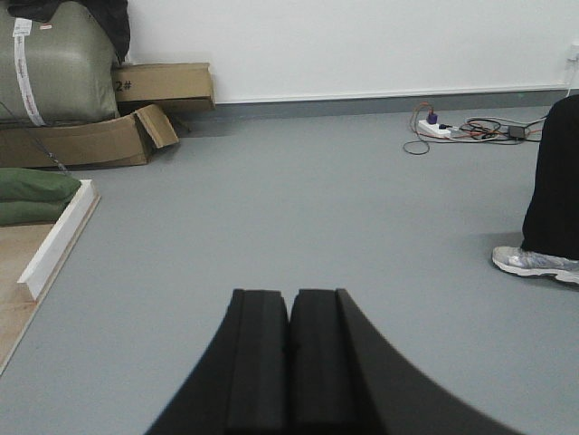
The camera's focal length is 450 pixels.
### Which is nearer to the camera, would you say: pixel column 299, row 153 or pixel column 280, row 97? Answer in a sentence.
From the camera's viewpoint, the closer of pixel column 299, row 153 and pixel column 280, row 97 is pixel column 299, row 153.

### How far does pixel column 564, row 46 lie from the point of view of this shot? Give it in meters. Round it. Answer in a sentence.
Relative to the camera, pixel column 564, row 46 sits at a depth of 2.6 m.

### is pixel column 467, row 105 further away than 2 m from cam
Answer yes or no.
yes

